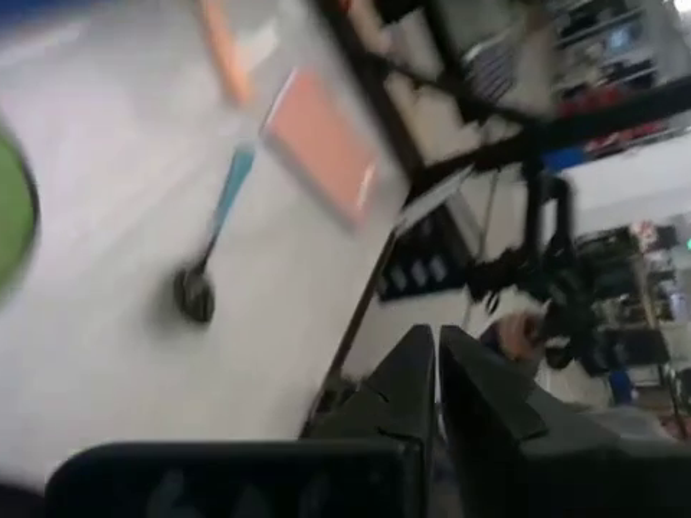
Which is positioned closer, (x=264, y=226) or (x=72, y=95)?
(x=72, y=95)

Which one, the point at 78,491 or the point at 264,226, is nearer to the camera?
the point at 78,491

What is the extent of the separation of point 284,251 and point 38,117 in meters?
0.290

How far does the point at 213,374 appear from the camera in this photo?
466 millimetres

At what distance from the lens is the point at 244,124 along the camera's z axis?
59.2cm

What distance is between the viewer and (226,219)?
527 millimetres

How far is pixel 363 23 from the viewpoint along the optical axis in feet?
3.033

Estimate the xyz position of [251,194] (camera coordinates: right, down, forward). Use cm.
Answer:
(-11.1, -7.6, 57.3)

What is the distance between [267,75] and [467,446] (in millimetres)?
658

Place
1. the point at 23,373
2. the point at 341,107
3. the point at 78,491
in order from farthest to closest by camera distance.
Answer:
the point at 341,107 > the point at 23,373 > the point at 78,491

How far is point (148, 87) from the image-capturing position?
47.8 cm

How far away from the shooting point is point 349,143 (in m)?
0.825

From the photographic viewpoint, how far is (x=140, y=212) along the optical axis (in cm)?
43.8

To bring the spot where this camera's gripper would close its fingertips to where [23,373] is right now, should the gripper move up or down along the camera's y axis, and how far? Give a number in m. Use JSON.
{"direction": "down", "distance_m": 0.057}

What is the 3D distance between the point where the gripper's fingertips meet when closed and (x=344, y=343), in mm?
576

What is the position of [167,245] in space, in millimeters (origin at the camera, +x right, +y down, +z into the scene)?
(-165, -13, 455)

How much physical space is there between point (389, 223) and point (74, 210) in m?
0.600

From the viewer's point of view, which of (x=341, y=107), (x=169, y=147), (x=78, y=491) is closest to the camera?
(x=78, y=491)

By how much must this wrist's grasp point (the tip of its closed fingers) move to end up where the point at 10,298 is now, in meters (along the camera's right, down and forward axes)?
(-0.247, 0.007, 0.230)

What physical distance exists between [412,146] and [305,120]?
0.405 meters

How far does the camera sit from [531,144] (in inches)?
30.72

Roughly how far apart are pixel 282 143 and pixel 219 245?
0.671 ft

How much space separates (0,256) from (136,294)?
101 mm

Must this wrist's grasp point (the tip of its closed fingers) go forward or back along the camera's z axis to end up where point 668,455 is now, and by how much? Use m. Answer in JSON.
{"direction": "back", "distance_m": 0.075}

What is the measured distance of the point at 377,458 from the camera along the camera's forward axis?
3.5 cm

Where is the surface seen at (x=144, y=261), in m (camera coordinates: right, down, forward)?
(-0.176, 0.002, 0.430)

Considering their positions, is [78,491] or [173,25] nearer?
[78,491]
